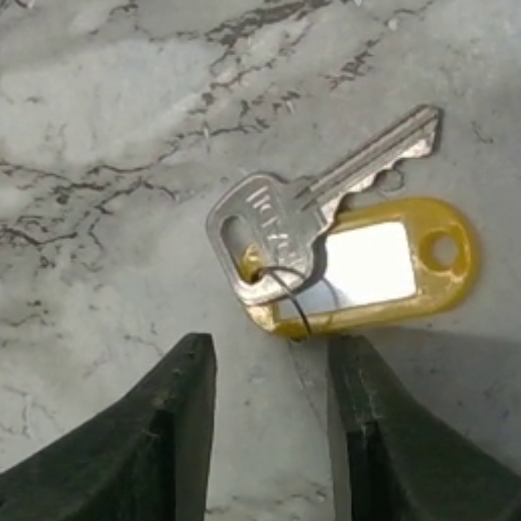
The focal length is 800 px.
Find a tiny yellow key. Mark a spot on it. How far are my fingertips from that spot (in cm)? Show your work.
Where the fingertips would meet: at (270, 349), depth ≈ 14.9 cm
Tiny yellow key: at (394, 259), depth ≈ 15.1 cm
Forward = object depth − fingertip depth = 15.1 − 14.9 = 0.2 cm
Right of the fingertips ≈ 2.4 cm
Down from the fingertips ≈ -1.7 cm
Distance = √(forward² + right² + down²) = √(0.2² + 2.4² + (-1.7)²) = 2.9 cm
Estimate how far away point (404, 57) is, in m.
0.14
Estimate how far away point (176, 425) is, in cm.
10.0
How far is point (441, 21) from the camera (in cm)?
14.1
